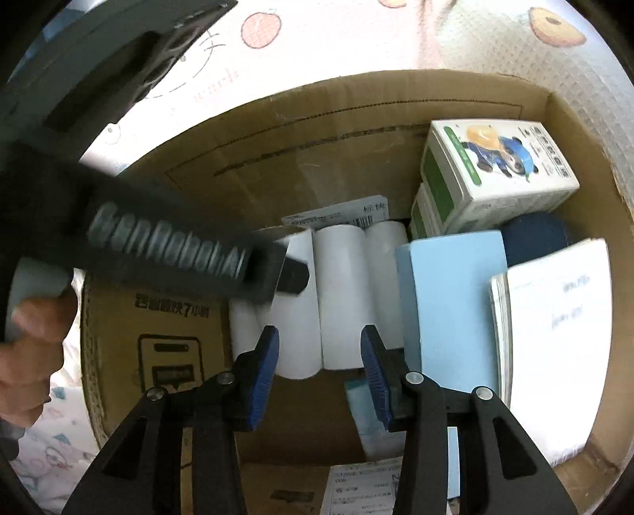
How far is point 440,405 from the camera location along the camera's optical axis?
0.189 ft

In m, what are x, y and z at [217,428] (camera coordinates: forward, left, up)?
(0.054, 0.028, -0.046)

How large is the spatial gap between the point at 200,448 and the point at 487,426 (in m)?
0.08

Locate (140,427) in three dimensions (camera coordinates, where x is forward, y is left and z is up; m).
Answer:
(0.050, 0.056, -0.052)

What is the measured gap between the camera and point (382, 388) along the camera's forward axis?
7.4 cm

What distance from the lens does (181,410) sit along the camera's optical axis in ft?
0.21

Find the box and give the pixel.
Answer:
[277, 131]

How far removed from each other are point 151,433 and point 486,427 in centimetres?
10.0

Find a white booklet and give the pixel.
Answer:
(555, 337)

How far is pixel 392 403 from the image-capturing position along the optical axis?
0.06 meters

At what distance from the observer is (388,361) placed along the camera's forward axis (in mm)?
85

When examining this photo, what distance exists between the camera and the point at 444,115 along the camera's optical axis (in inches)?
4.87

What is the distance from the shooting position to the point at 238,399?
70 millimetres

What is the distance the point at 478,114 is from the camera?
4.60 inches
